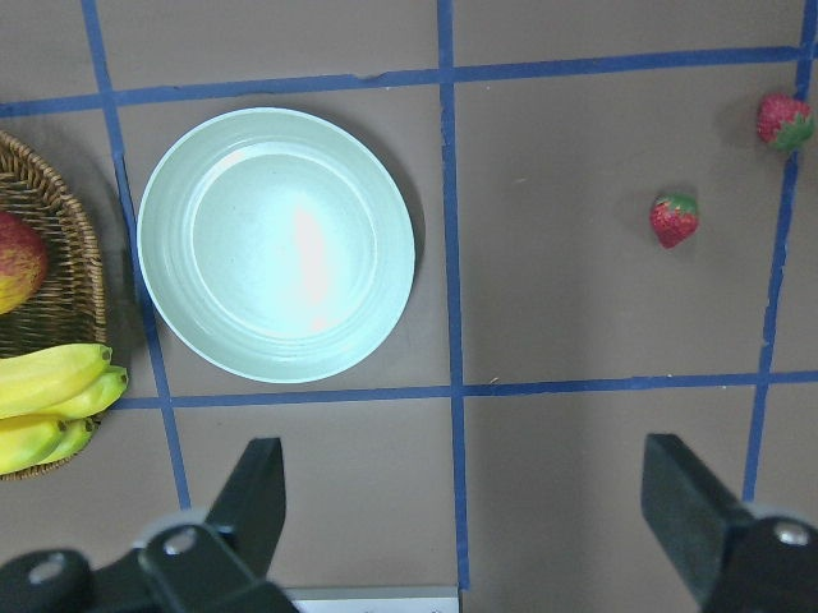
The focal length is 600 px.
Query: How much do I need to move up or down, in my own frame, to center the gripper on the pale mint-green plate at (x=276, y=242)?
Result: Nudge it 2.6 centimeters up.
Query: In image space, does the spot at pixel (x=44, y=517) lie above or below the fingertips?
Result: The spot at pixel (x=44, y=517) appears below the fingertips in the image.
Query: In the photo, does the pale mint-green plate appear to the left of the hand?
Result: Yes
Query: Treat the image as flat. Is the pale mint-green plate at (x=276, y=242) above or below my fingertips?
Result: The pale mint-green plate at (x=276, y=242) appears above the fingertips in the image.
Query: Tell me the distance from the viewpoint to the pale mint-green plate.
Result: About 43.8 centimeters from the camera.
